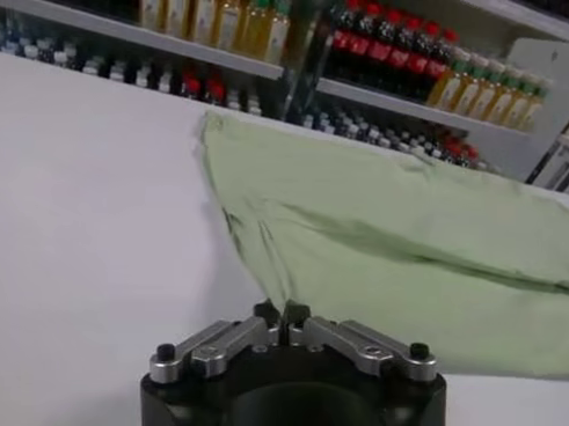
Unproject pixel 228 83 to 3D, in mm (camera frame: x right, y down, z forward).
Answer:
(-197, -453, 1338)

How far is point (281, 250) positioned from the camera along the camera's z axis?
296mm

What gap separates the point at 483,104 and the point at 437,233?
117.8cm

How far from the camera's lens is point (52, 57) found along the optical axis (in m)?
1.044

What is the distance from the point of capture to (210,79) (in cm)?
123.7

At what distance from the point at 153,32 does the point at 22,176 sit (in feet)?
2.985

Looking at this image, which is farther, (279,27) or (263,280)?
(279,27)

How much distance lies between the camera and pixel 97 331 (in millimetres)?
190

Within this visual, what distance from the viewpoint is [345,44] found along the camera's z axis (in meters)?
1.177

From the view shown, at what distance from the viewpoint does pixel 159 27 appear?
104.4 centimetres

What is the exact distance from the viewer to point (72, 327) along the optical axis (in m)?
0.187

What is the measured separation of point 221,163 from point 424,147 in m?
1.262

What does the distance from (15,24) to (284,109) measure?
0.903 metres

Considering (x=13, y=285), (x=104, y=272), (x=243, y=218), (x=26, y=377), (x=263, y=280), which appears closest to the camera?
(x=26, y=377)

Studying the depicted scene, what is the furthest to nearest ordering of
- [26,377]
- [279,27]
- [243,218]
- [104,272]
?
[279,27] > [243,218] > [104,272] > [26,377]

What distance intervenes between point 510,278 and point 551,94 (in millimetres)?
1360

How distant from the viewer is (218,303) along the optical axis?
232 millimetres

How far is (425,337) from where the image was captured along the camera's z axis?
28.3cm

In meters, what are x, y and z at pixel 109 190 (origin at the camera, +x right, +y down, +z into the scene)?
(-0.134, -0.017, 0.284)

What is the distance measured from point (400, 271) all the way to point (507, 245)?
7.06 inches

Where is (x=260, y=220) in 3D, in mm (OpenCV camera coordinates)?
(-21, 6, 317)

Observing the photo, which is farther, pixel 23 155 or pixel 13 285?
pixel 23 155

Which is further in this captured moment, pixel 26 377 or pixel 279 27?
pixel 279 27
